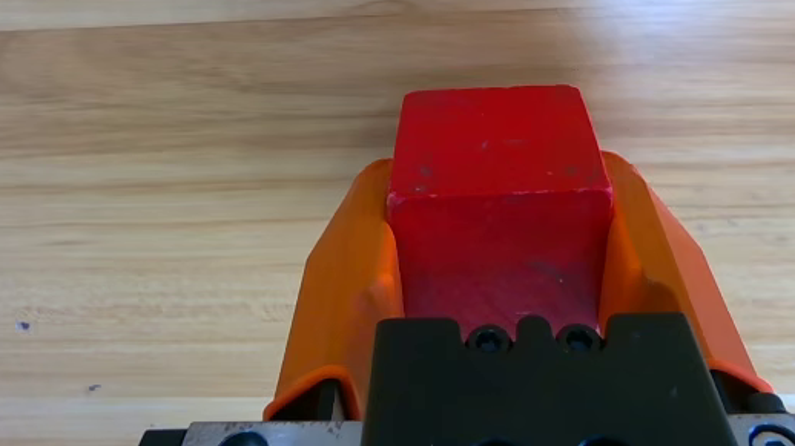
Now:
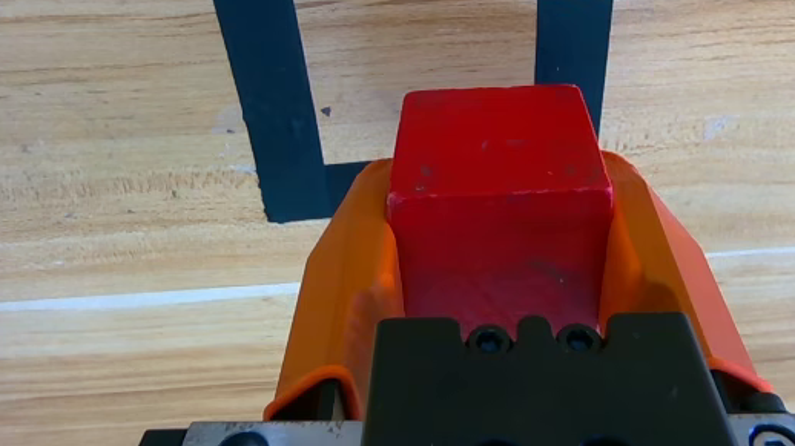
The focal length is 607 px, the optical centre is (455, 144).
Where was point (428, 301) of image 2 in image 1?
moved
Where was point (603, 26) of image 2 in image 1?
out of view
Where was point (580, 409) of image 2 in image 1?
on the gripper
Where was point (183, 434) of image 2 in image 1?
on the gripper
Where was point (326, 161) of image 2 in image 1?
out of view
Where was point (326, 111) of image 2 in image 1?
out of view
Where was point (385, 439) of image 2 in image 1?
on the gripper
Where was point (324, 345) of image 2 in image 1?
on the gripper
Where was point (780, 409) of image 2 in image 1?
on the gripper
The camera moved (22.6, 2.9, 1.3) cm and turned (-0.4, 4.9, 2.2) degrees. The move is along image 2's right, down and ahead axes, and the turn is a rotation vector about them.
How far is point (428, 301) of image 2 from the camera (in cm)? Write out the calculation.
In image 1: it moved, so can't triangulate
Depth ≈ 11.8 cm
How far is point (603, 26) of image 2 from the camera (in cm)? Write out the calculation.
In image 1: out of view, so can't triangulate
Depth ≈ 16.1 cm
